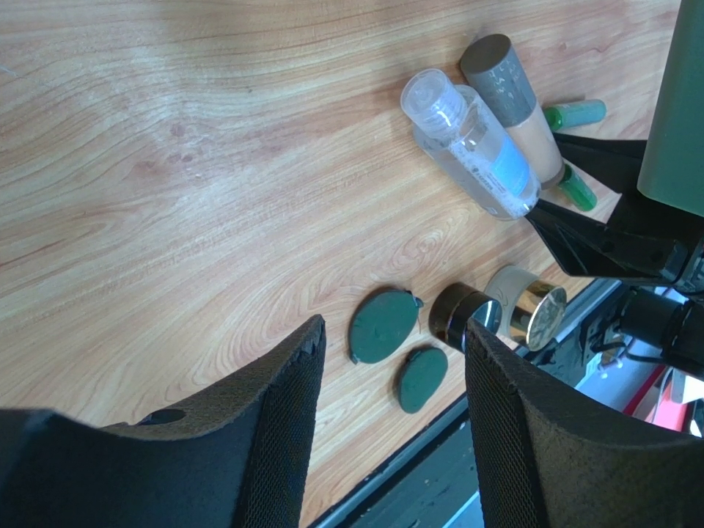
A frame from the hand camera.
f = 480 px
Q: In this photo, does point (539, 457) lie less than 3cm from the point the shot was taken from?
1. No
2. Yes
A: 1
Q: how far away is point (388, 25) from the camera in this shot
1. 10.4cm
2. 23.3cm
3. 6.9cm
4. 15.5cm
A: 2
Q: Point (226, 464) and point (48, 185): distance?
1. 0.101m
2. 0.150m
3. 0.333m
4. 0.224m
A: 2
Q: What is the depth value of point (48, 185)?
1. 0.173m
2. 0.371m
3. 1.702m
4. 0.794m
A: 1
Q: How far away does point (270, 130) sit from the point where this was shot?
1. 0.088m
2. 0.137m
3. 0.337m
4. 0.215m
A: 4
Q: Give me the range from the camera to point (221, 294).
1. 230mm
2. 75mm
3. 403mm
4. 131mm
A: 1
